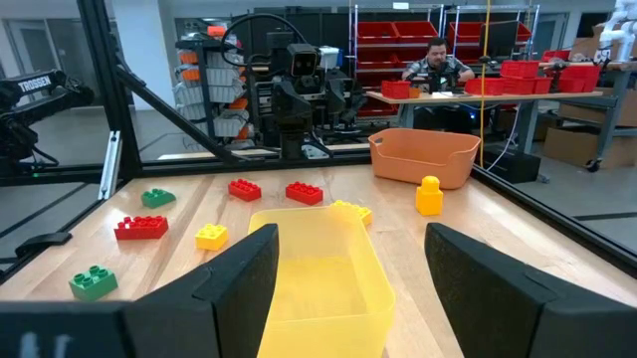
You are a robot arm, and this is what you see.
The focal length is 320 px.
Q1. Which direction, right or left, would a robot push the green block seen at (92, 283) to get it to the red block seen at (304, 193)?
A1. right

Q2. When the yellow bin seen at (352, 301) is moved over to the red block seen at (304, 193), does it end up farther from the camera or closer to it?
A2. farther

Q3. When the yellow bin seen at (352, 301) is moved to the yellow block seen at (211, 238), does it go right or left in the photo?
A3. left

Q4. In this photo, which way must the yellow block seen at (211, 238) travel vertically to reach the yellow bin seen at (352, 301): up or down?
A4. down

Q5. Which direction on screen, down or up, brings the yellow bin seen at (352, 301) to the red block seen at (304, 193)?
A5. up

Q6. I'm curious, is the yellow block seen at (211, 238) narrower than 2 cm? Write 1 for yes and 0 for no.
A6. 0

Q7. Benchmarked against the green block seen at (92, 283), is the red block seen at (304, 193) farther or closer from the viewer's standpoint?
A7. farther

